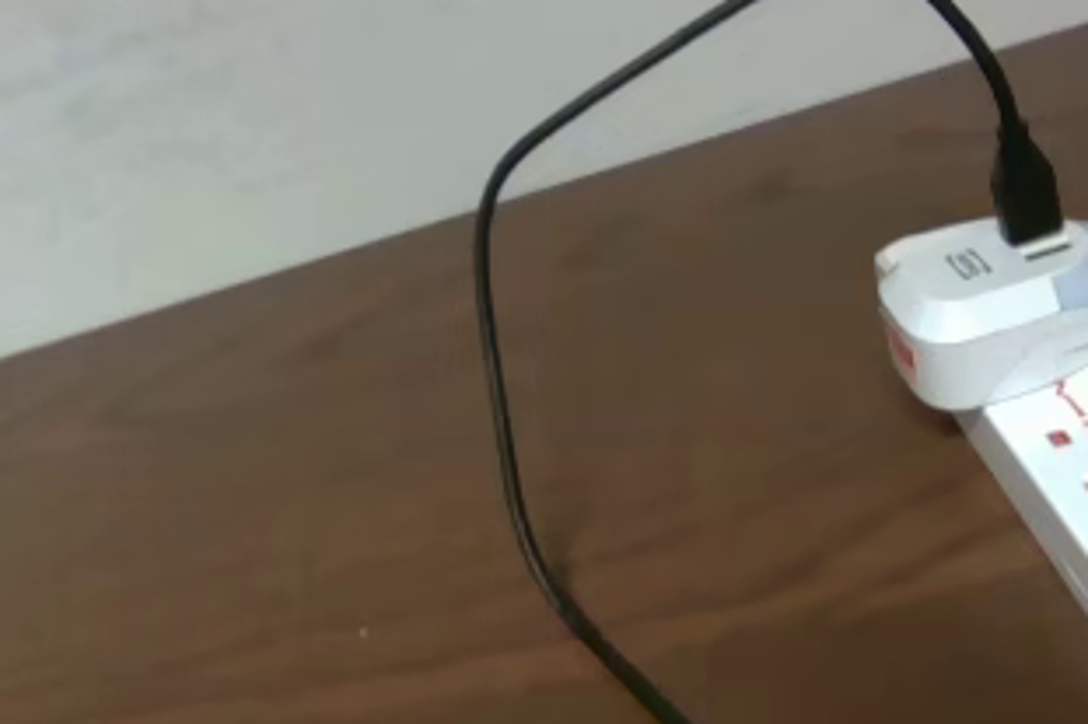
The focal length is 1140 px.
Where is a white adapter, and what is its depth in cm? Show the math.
Location: (1002, 309)
Opposite edges: (996, 226), (1033, 386)
Size in pixels = sqrt((1033 - 996)**2 + (386 - 226)**2) = 164 px
Physical size ~ 4.8 cm
Depth = focal length * physical size / size in pixels = 1140 * 4.8 / 164 = 33.4 cm
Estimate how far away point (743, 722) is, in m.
0.289
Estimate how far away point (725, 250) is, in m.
0.493
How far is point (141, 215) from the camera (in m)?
0.605
